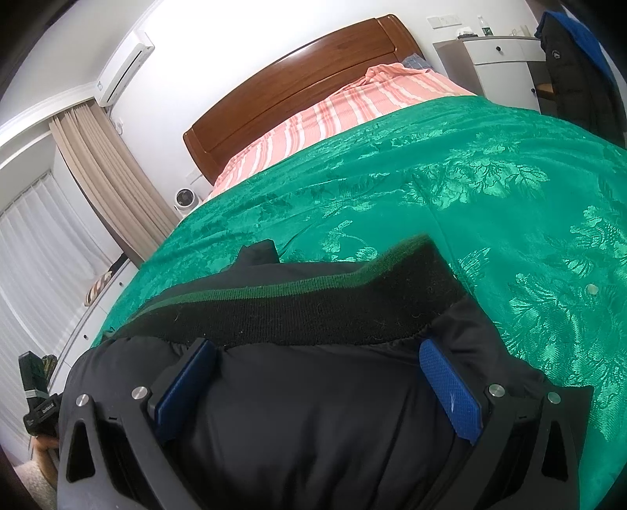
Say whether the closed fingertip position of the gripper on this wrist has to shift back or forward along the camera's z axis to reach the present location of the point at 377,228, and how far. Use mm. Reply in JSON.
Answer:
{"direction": "forward", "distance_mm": 64}

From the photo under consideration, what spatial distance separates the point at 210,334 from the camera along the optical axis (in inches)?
4.69

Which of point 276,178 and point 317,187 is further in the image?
point 276,178

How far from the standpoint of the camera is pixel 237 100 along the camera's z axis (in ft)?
4.201

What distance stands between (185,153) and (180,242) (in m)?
1.499

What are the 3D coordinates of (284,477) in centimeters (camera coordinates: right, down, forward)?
(-1.2, 7.5, 6.3)

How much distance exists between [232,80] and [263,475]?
1.876 meters

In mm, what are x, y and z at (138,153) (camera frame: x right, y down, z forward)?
(-1711, -1100, 1653)

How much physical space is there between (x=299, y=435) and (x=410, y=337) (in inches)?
2.78

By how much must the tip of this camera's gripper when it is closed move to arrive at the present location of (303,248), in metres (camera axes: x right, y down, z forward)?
(-0.014, -0.056, 0.101)

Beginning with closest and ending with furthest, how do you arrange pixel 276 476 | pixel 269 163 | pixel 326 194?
1. pixel 276 476
2. pixel 326 194
3. pixel 269 163

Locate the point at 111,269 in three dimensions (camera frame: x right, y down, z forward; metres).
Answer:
(-1.840, 0.006, 1.588)

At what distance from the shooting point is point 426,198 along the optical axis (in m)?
0.189

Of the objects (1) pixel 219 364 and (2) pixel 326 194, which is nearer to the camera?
(1) pixel 219 364

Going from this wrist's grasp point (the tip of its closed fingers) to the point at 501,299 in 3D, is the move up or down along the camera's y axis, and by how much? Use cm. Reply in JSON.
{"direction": "up", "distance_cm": 2.1}

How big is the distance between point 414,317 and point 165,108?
2.230m

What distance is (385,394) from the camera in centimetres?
9.1

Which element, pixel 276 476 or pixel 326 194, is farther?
pixel 326 194

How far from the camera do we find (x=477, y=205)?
0.148 m

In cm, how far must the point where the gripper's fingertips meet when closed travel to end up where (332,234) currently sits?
11.5

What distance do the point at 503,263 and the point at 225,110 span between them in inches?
70.81

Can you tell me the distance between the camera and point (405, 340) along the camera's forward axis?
0.113 meters

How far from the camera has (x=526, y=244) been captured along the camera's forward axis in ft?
0.332

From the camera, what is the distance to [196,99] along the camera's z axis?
4.340 ft

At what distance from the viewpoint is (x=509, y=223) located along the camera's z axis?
4.68 inches

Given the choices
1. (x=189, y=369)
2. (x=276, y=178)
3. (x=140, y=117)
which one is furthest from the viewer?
(x=140, y=117)
